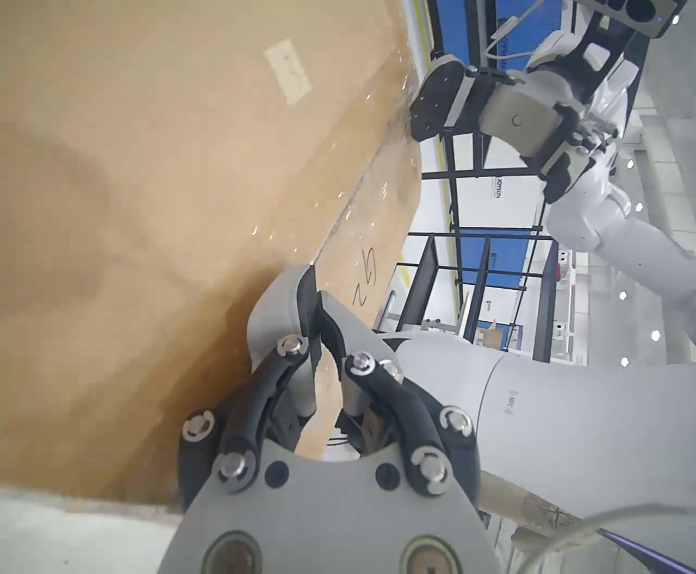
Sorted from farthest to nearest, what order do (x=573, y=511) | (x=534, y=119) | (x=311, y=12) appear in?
(x=573, y=511) > (x=534, y=119) > (x=311, y=12)

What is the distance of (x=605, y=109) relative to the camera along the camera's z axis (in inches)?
8.61

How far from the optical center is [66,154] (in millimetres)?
51

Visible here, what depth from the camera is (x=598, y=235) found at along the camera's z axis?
0.414 metres

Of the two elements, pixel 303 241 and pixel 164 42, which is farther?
pixel 303 241

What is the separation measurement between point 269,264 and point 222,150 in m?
0.045

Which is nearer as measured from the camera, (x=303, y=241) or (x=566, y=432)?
(x=303, y=241)

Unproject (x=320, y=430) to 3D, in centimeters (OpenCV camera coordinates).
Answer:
(-0.9, 9.6, 17.9)

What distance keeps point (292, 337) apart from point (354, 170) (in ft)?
0.364

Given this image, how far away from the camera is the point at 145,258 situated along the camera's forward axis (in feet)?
0.225

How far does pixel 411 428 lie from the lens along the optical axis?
0.066m

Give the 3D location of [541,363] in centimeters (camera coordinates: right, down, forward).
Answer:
(36.8, 12.8, 44.2)

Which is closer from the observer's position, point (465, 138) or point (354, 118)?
point (354, 118)

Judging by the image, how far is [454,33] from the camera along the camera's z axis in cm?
202.2

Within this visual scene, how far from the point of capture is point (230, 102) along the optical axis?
82 mm

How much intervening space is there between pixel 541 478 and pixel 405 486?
1.554 feet

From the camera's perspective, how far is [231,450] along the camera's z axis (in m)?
0.060

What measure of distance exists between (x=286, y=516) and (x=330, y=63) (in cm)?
16.9

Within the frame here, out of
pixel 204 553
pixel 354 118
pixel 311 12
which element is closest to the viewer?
pixel 204 553

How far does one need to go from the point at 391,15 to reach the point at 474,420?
0.514m

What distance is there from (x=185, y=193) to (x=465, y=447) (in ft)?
0.344

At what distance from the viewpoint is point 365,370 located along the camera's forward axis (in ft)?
0.278

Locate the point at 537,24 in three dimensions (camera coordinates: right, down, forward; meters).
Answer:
(1.610, -2.099, 1.791)
